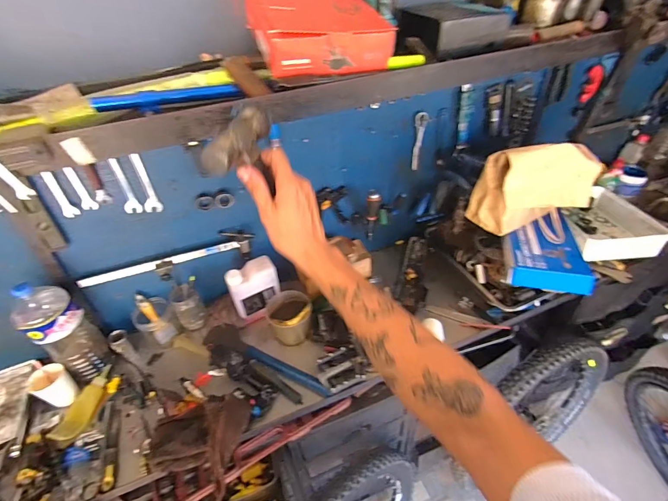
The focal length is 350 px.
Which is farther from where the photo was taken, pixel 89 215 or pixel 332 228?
pixel 332 228

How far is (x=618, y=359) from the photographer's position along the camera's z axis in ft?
5.700

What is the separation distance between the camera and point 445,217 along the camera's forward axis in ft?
3.814

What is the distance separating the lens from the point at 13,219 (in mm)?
686

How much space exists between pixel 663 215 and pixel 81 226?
1.974m

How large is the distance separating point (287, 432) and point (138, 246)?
589mm

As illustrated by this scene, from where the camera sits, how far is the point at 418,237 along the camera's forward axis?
1171 millimetres

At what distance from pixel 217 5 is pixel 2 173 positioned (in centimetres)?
47.1

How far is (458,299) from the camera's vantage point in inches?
39.94

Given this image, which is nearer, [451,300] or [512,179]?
[512,179]

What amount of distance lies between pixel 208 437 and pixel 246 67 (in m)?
0.729

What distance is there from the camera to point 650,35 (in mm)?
718

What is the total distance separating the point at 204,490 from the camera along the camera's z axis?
0.768 metres

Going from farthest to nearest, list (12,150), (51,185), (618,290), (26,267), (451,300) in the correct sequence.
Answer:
(618,290)
(451,300)
(26,267)
(51,185)
(12,150)

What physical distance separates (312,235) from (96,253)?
670 mm

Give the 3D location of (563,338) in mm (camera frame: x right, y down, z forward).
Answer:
(851, 328, 1287)

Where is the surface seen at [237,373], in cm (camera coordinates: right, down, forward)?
(-23.1, 29.5, 83.0)

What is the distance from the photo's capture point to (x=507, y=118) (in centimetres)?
104.4

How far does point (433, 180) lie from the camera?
1085 mm

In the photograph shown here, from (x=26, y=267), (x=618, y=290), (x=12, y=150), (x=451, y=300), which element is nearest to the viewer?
(x=12, y=150)

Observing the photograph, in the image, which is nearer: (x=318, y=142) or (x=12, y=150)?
(x=12, y=150)

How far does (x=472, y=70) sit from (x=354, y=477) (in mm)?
993

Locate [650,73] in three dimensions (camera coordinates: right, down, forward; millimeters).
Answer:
(1087, -609, 1191)
